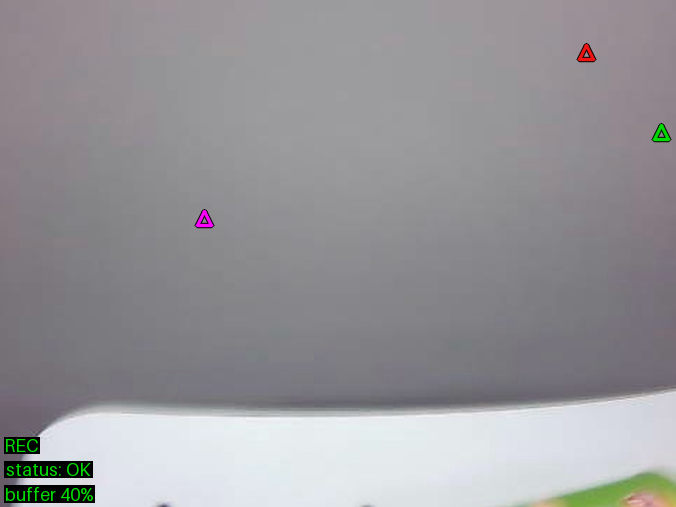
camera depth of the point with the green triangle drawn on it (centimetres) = 87
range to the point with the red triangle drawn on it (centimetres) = 80
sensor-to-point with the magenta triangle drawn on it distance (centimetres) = 79
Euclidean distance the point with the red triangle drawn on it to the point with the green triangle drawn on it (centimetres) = 17
